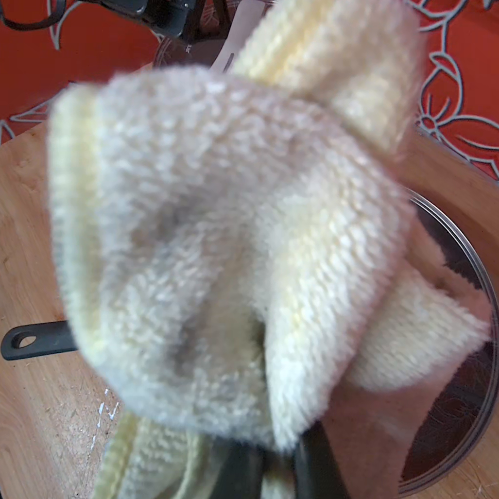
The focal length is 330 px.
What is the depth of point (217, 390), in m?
0.067
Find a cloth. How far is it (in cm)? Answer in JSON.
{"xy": [196, 317], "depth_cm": 6.4}
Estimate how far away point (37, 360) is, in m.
0.402
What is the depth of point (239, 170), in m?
0.056
